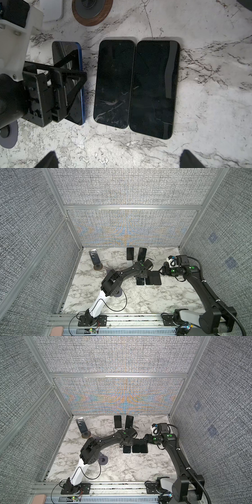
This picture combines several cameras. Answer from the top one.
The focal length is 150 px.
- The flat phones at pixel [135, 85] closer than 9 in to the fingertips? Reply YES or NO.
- YES
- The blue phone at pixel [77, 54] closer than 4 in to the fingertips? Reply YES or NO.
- NO
